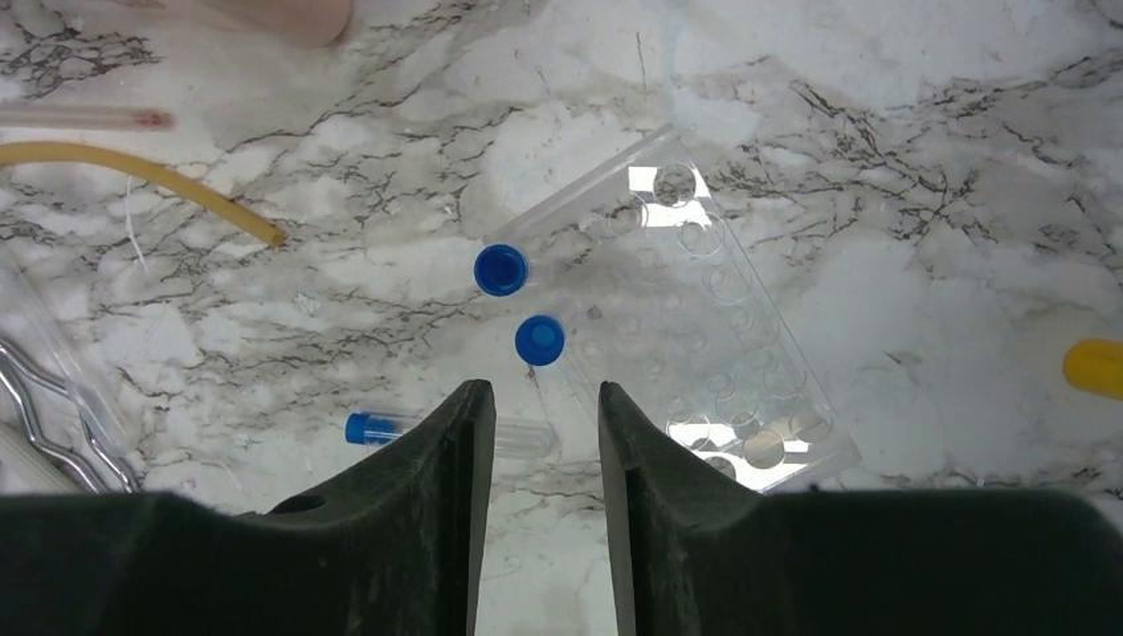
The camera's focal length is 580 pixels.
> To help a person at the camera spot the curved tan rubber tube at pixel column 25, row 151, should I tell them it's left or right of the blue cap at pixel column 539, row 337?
left
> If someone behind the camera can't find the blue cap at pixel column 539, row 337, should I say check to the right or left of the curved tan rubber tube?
right
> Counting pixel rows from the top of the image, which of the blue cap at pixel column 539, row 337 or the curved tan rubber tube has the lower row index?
the curved tan rubber tube
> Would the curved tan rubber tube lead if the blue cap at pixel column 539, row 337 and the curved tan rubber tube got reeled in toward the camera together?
no
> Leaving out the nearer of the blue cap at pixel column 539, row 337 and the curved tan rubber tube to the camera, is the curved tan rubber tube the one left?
yes
